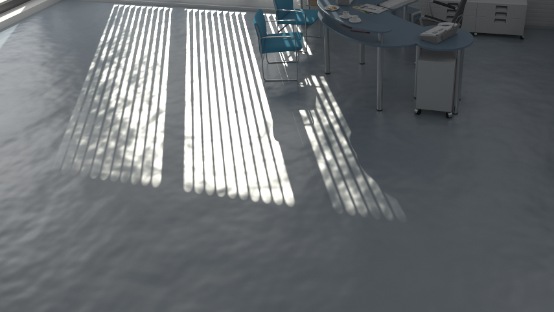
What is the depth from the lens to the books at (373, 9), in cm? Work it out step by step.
Edges: (356, 8), (387, 10)
Physical size across the line of sight ≈ 34.9 cm
Size in pixels = √((387 − 356)² + (10 − 8)²) = 31 px
Focal length ≈ 570 px
Depth = focal length × physical size ÷ size in pixels = 570 × 34.9 ÷ 31 = 641.7 cm
